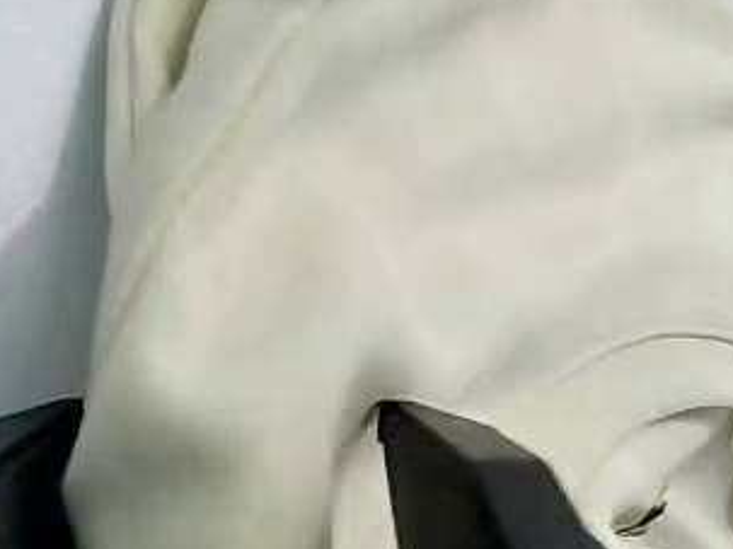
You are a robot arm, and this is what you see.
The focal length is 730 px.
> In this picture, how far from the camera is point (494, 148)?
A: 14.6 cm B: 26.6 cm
A: 14.6 cm
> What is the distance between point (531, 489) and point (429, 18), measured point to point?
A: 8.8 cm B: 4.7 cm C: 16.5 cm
A: 8.8 cm
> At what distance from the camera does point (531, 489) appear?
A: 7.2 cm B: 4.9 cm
A: 7.2 cm
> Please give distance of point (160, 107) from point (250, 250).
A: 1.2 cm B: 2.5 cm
B: 2.5 cm
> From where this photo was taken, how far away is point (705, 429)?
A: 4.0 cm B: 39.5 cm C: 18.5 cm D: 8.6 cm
C: 18.5 cm
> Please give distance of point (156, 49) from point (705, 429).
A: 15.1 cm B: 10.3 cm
A: 15.1 cm
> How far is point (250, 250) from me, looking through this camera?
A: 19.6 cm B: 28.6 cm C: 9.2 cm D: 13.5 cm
C: 9.2 cm
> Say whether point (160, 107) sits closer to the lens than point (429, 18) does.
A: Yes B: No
A: Yes
